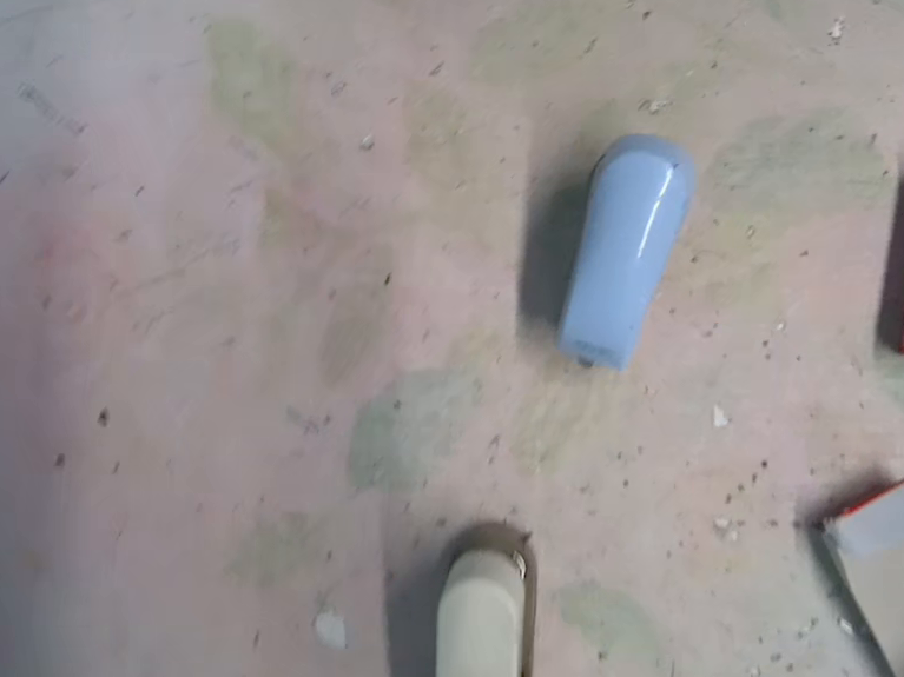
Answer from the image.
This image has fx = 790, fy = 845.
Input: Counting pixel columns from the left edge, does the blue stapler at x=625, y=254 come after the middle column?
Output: yes
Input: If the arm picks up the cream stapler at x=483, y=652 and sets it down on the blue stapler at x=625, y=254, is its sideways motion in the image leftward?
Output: no
